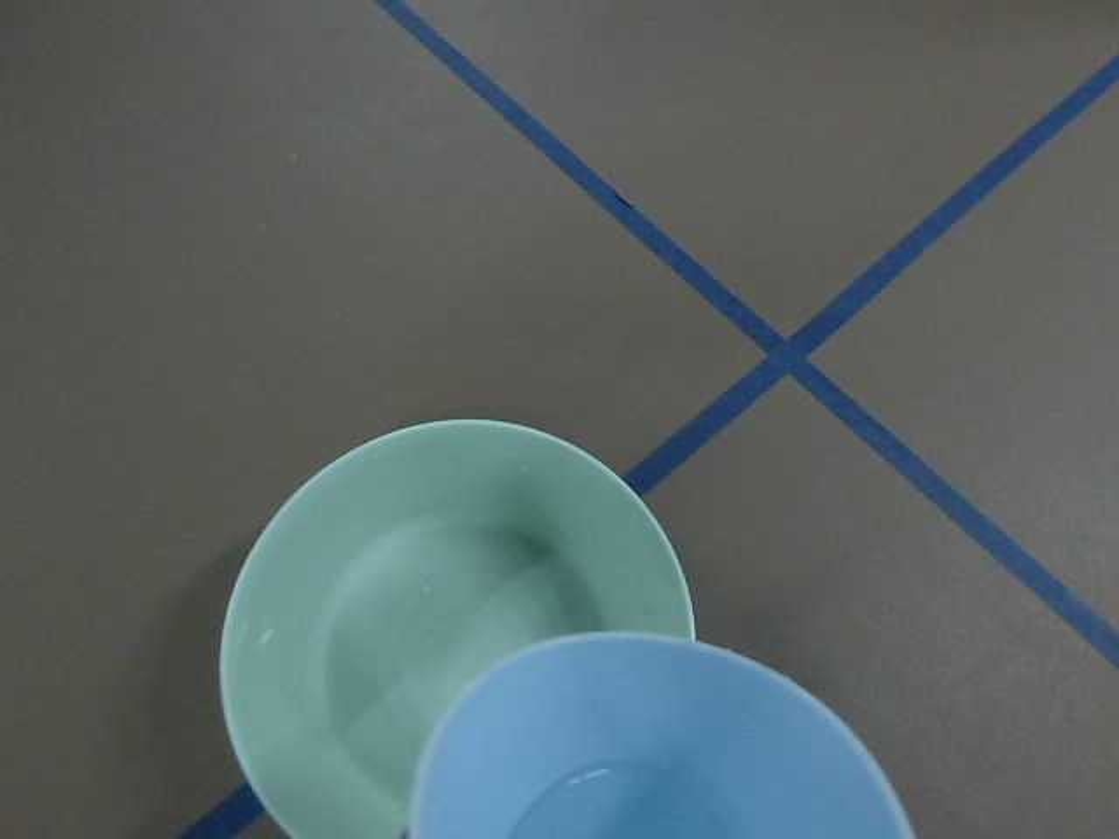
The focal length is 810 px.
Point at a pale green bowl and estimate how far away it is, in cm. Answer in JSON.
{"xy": [457, 542], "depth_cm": 25.3}
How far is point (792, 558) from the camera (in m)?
0.27
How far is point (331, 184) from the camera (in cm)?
32.7
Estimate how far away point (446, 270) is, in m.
0.31
